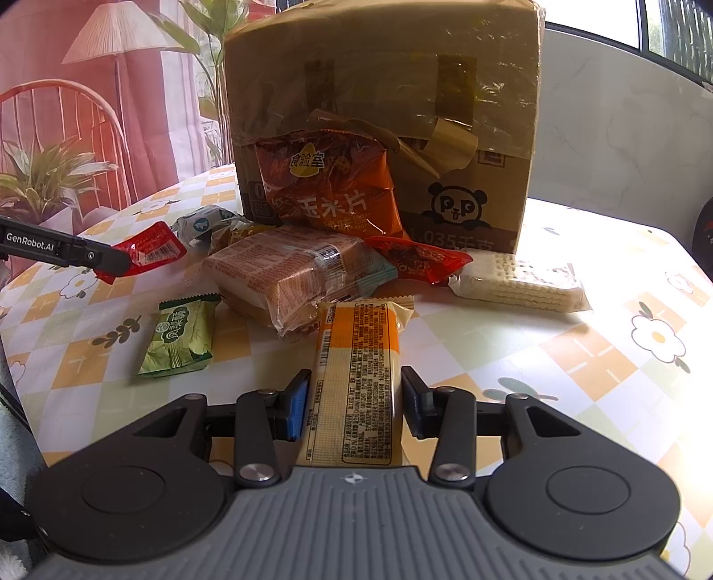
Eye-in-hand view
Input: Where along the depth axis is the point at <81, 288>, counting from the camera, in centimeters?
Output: 27.4 centimeters.
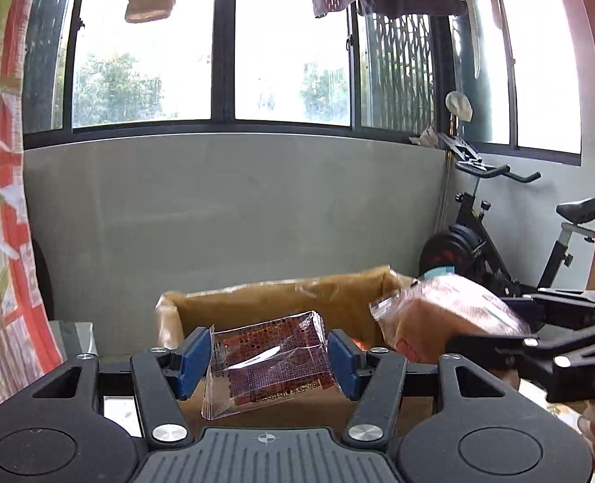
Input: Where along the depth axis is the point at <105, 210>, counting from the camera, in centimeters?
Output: 120.0 centimeters.
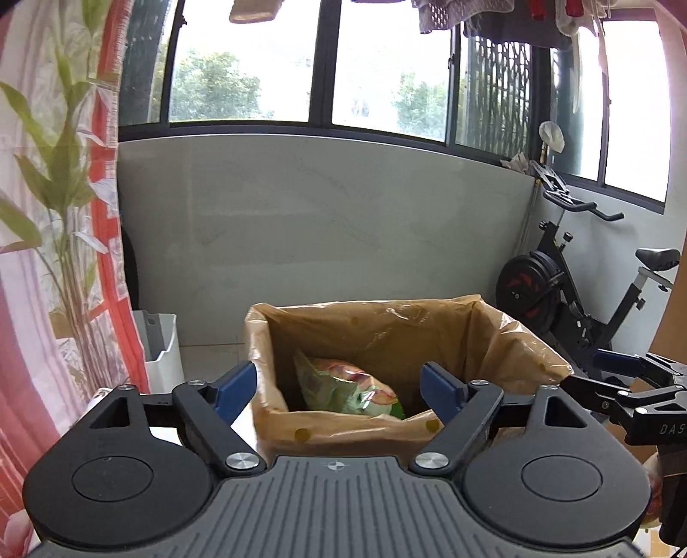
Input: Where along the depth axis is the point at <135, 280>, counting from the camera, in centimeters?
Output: 113.7 centimeters.
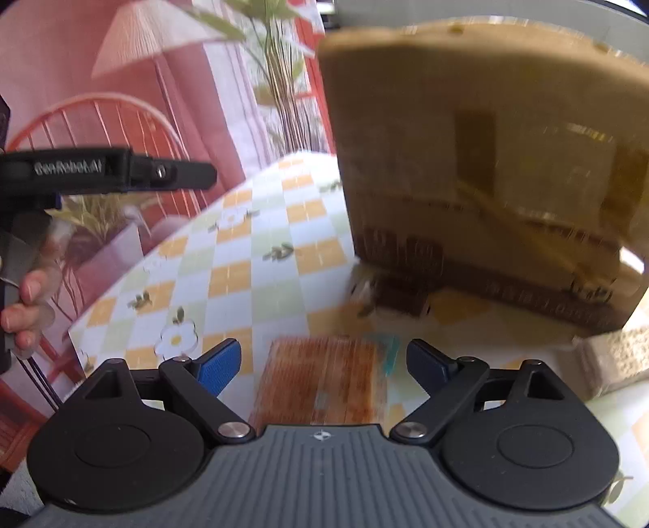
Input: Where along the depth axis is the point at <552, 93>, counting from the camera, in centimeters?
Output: 11.2 centimeters.
